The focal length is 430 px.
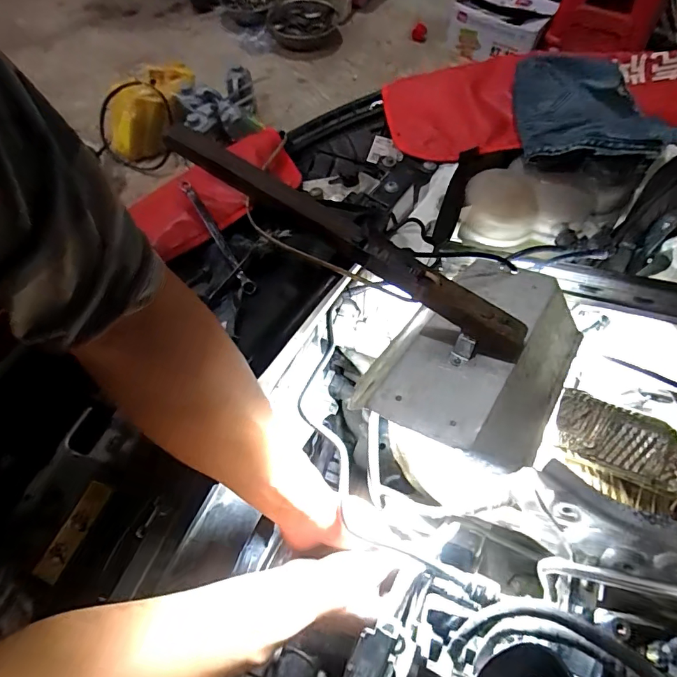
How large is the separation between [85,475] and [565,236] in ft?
1.888

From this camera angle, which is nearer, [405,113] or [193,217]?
[193,217]

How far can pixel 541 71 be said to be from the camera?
1.936 feet

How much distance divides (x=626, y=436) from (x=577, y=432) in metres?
0.033

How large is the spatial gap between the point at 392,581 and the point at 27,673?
10.74 inches

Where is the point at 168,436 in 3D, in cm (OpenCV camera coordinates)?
(-12.0, 6.9, 31.1)

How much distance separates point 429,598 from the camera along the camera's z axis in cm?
41.0

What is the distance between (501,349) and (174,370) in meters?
0.263

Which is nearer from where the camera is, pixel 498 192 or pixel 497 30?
pixel 498 192

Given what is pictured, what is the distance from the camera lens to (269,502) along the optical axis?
14.41 inches

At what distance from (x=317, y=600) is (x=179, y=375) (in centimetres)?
22.0

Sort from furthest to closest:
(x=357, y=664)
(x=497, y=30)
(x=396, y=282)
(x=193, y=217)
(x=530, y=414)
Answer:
(x=497, y=30) > (x=193, y=217) > (x=396, y=282) > (x=530, y=414) > (x=357, y=664)

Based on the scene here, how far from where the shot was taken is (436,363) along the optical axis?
0.386 m

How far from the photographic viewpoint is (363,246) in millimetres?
407

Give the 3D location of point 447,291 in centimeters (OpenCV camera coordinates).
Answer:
(9.9, -4.3, 39.0)

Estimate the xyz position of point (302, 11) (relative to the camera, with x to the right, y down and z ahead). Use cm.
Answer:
(-18.5, -166.6, 215.5)

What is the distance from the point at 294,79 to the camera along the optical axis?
2114 mm

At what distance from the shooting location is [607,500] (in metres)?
0.311

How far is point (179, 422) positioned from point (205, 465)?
48 mm

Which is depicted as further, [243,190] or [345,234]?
[243,190]

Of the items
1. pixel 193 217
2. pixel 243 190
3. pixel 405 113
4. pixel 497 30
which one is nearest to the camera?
pixel 243 190

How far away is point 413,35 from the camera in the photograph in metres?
2.188

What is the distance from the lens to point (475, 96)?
0.595 m
